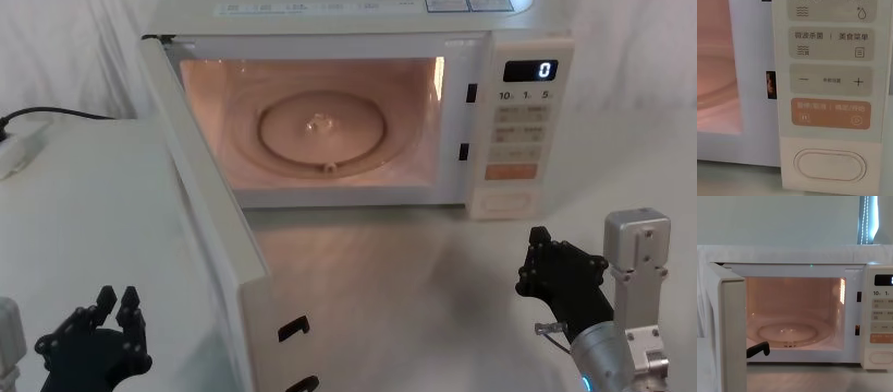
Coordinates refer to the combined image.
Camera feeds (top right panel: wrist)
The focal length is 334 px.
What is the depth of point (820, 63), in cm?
23.2
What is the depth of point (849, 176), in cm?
26.6
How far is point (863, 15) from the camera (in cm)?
21.5
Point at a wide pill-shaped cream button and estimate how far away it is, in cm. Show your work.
Location: (831, 167)
Edge pixels: (794, 162), (866, 168)
Size in the image = sqrt((866 - 794)^2 + (168 - 162)^2) = 72 px
Actual size: about 5.8 cm
Distance from the camera = focal length * actual size / size in the image = 334 * 5.8 / 72 = 26.9 cm
